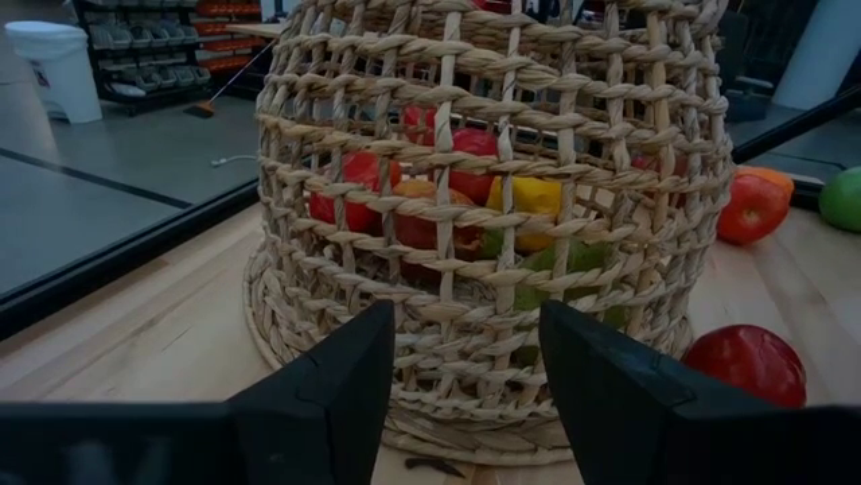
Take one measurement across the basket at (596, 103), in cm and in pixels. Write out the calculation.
Actual size ≈ 25.4 cm
Opposite edges: (265, 233), (713, 233)
Size in pixels = 713 - 265 = 448 px
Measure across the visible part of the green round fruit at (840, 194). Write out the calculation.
Actual size ≈ 7.1 cm
Opposite edges: (840, 174), (840, 228)
Size in pixels = 228 - 174 = 54 px
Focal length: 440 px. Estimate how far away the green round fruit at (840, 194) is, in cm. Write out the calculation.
Depth = focal length × actual size / size in pixels = 440 × 7.1 / 54 = 57.9 cm
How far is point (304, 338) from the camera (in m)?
0.265
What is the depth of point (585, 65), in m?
0.206
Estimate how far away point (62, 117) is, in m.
3.275
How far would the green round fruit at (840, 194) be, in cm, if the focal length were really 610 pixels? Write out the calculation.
Depth = focal length × actual size / size in pixels = 610 × 7.1 / 54 = 80.2 cm
